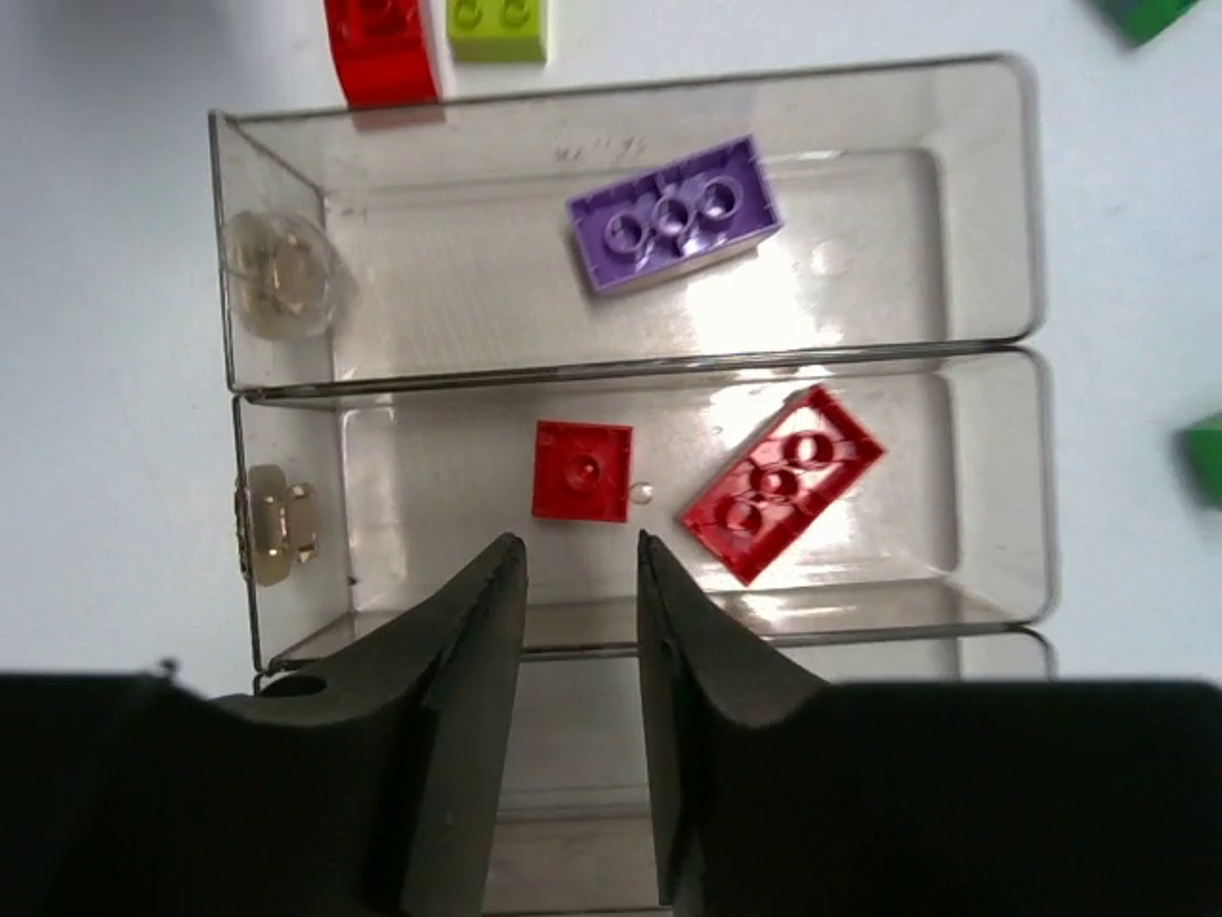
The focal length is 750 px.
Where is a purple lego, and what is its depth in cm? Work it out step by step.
Pixel: (652, 228)
Opposite edges: (581, 252), (766, 186)
Size in the image = sqrt((766 - 581)**2 + (252 - 186)**2) = 196 px
Real size ~ 6.4 cm
Distance from the camera = focal length * real size / size in the image = 750 * 6.4 / 196 = 24.5 cm
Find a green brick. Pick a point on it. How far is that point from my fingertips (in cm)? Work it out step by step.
Where the fingertips would meet: at (579, 553), depth ~ 14.9 cm
Green brick: at (516, 37), depth ~ 24.8 cm
Ahead = object depth - fingertip depth = 24.8 - 14.9 = 9.9 cm
Right of the fingertips ~ -2.5 cm
Down from the fingertips ~ -16.1 cm
Straight-line distance = sqrt(ahead**2 + right**2 + down**2) = sqrt(9.9**2 + (-2.5)**2 + (-16.1)**2) = 19.1 cm
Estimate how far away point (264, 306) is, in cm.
22.4
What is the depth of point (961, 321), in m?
0.260
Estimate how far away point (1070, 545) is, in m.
0.264
